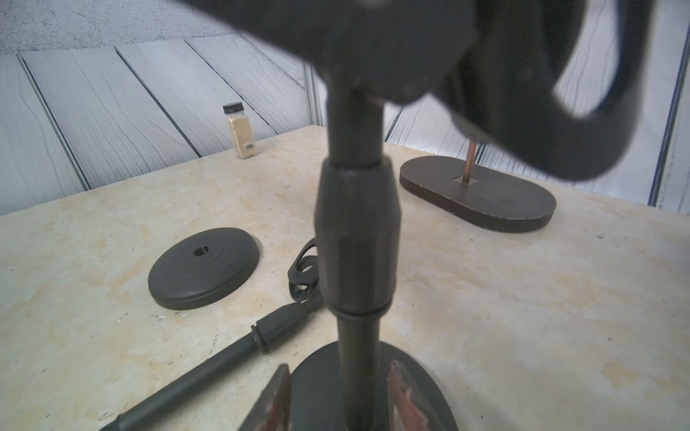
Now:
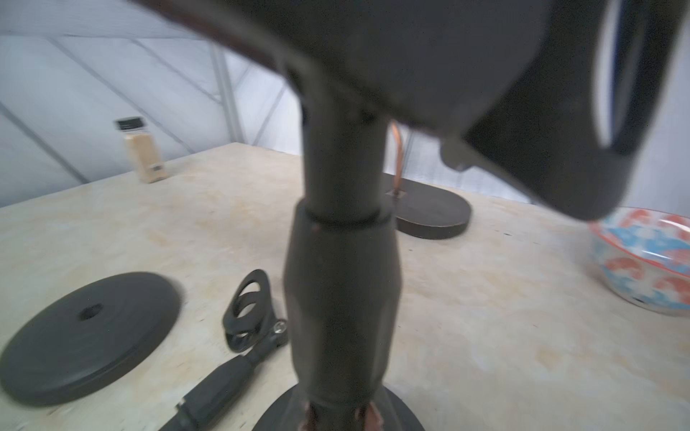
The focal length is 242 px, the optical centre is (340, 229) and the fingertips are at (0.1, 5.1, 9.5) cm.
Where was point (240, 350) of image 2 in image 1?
[299, 299]
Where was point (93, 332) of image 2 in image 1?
[202, 265]
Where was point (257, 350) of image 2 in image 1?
[312, 301]
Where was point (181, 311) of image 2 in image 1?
[259, 262]
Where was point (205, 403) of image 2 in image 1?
[270, 329]
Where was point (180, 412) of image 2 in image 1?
[253, 331]
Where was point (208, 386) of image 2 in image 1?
[273, 318]
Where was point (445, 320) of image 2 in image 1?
[495, 312]
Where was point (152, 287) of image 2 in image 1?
[241, 240]
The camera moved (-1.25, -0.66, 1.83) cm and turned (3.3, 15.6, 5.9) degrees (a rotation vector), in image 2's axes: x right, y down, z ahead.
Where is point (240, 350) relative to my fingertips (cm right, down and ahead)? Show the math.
In image 1: (299, 299)
Lens distortion: small, but non-square pixels can throw off triangulation
Depth by eye ≈ 18.2 cm
Right of the camera ≈ -7.6 cm
Down from the camera ≈ 8.5 cm
From the fingertips = (right, down, depth) − fingertips = (-7.6, 8.5, 18.2) − (0.1, 5.1, 9.5) = (-7.7, 3.4, 8.7) cm
Between the fingers? no
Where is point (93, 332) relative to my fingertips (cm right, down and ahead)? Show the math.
In image 1: (202, 265)
Lens distortion: small, but non-square pixels can throw off triangulation
Depth by eye ≈ 18.5 cm
Right of the camera ≈ -19.0 cm
Down from the camera ≈ 7.4 cm
From the fingertips = (right, down, depth) − fingertips = (-19.0, 7.4, 18.5) − (0.1, 5.1, 9.5) = (-19.1, 2.3, 9.0) cm
Between the fingers? no
